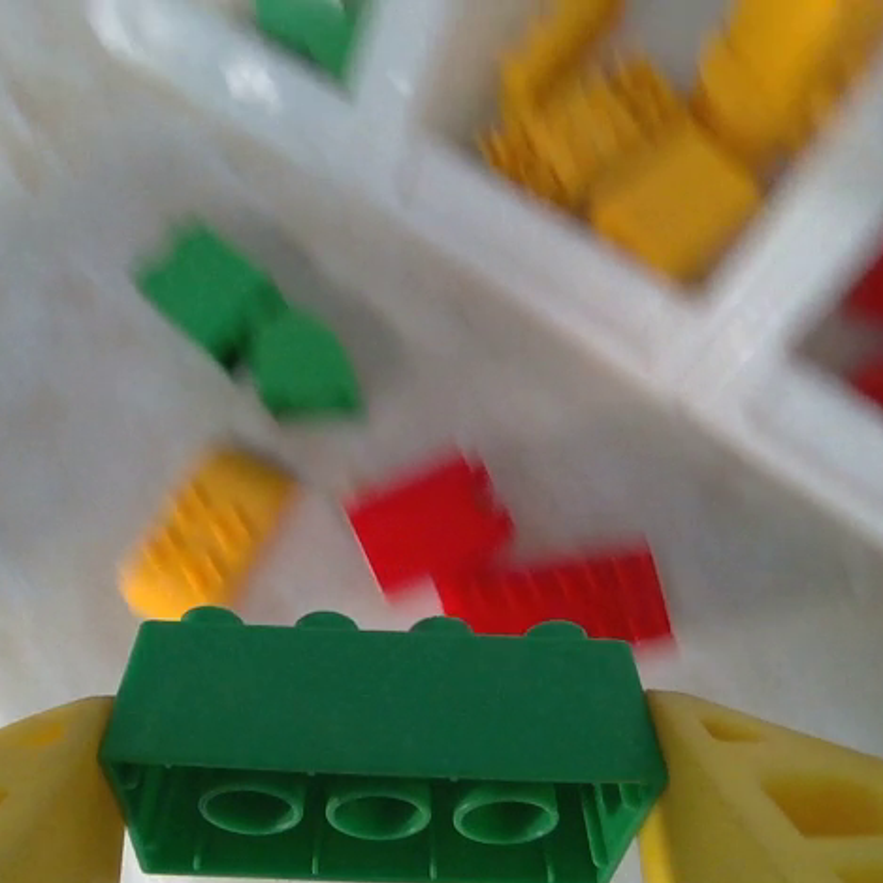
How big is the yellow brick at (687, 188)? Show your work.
Actual size ~ 4.2 cm
Opposite edges: (632, 252), (722, 150)
Size in pixels = sqrt((722 - 632)**2 + (252 - 150)**2) = 136 px
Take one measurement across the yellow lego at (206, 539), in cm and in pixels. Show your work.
Actual size ~ 3.2 cm
Opposite edges: (168, 511), (249, 571)
Size in pixels = sqrt((249 - 168)**2 + (571 - 511)**2) = 101 px
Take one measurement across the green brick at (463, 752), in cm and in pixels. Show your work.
Actual size ~ 6.4 cm
Opposite edges: (107, 738), (661, 761)
Size in pixels = sqrt((661 - 107)**2 + (761 - 738)**2) = 554 px
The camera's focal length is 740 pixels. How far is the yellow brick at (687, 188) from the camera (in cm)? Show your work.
Distance from the camera = focal length * actual size / size in pixels = 740 * 4.2 / 136 = 22.9 cm
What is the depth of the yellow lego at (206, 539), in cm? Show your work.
Distance from the camera = focal length * actual size / size in pixels = 740 * 3.2 / 101 = 23.4 cm
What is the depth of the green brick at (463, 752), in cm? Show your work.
Distance from the camera = focal length * actual size / size in pixels = 740 * 6.4 / 554 = 8.5 cm
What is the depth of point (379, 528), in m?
0.214
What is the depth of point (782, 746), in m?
0.077
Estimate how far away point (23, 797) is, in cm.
6.9
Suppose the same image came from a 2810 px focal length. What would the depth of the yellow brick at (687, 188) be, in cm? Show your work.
Distance from the camera = focal length * actual size / size in pixels = 2810 * 4.2 / 136 = 86.8 cm
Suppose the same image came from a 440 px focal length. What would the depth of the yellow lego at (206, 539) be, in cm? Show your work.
Distance from the camera = focal length * actual size / size in pixels = 440 * 3.2 / 101 = 13.9 cm
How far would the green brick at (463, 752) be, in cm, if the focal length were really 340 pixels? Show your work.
Distance from the camera = focal length * actual size / size in pixels = 340 * 6.4 / 554 = 3.9 cm
